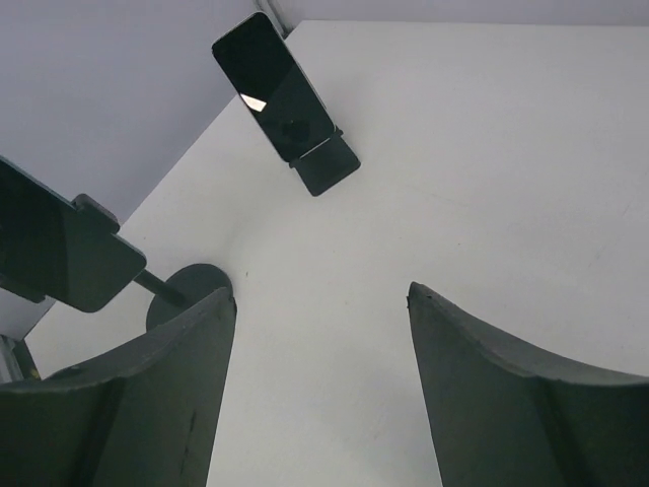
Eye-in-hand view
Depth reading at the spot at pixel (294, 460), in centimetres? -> 32.6
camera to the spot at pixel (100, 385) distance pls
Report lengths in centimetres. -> 6.4
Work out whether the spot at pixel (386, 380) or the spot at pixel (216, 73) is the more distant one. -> spot at pixel (216, 73)
